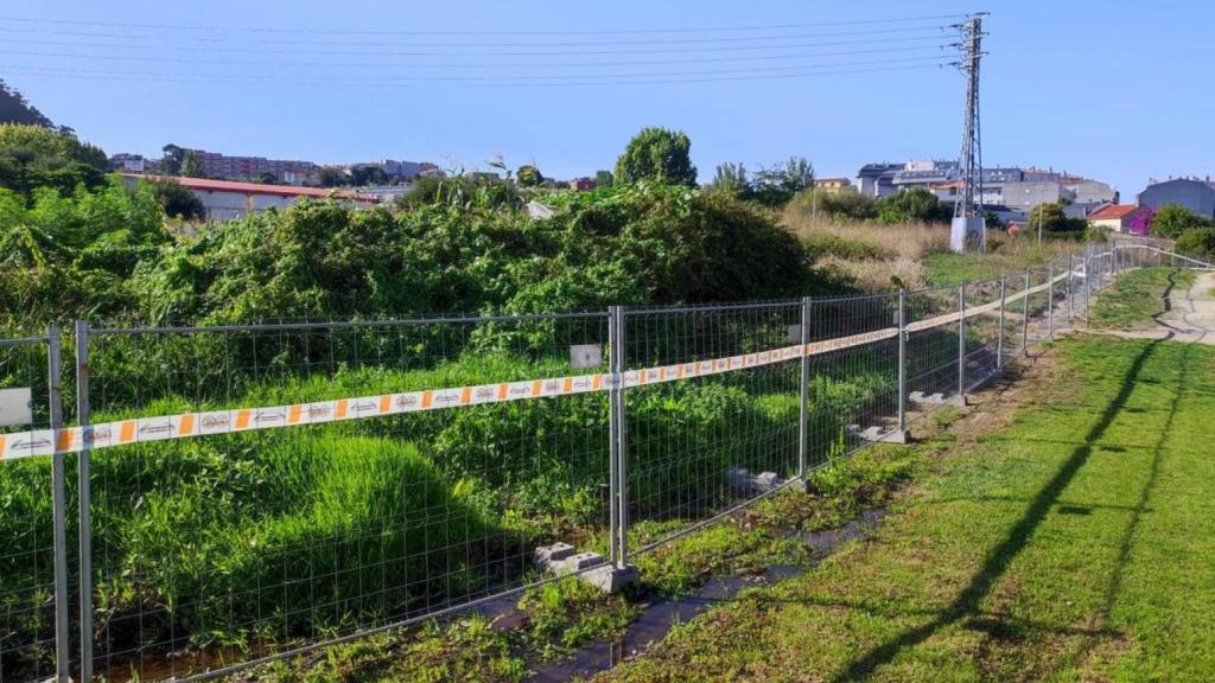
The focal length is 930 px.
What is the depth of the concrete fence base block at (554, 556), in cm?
579.3
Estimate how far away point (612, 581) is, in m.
5.36
